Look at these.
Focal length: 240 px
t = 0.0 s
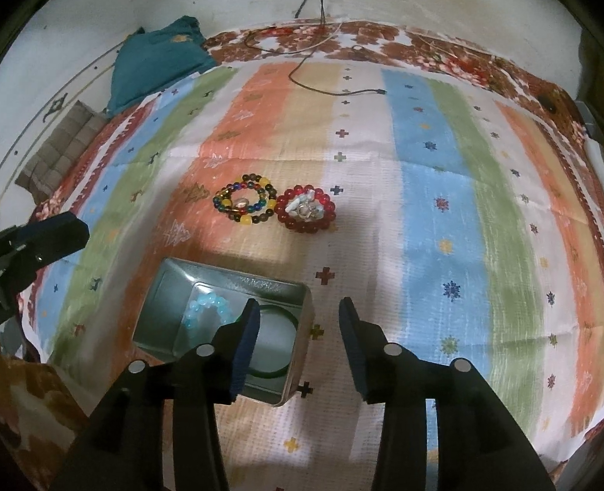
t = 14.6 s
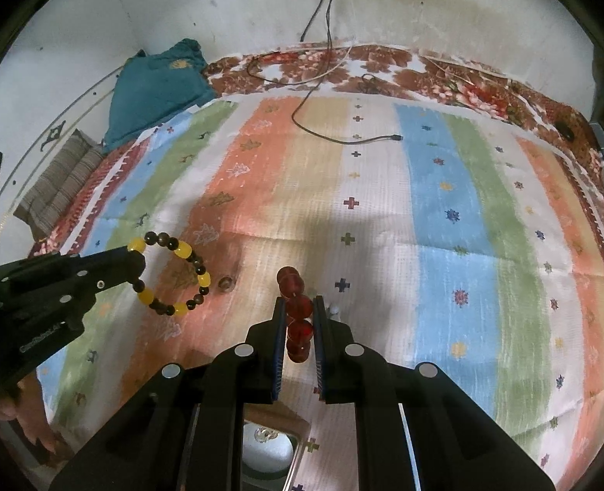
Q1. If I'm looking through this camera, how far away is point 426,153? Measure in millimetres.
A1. 349 mm

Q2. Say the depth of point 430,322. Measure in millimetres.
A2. 213 mm

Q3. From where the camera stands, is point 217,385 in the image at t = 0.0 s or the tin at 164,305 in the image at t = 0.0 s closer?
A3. Point 217,385 in the image at t = 0.0 s

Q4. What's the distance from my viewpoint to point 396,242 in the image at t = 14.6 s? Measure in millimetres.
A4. 265 mm

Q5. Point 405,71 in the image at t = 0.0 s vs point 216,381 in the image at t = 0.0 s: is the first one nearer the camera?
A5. No

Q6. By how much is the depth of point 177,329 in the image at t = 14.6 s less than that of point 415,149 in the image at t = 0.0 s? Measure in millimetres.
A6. 74 mm

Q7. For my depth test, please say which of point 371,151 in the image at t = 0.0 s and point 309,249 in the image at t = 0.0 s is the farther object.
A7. Point 371,151 in the image at t = 0.0 s

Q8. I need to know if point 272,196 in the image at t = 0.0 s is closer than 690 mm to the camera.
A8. Yes

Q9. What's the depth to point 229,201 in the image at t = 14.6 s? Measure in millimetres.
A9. 338 mm

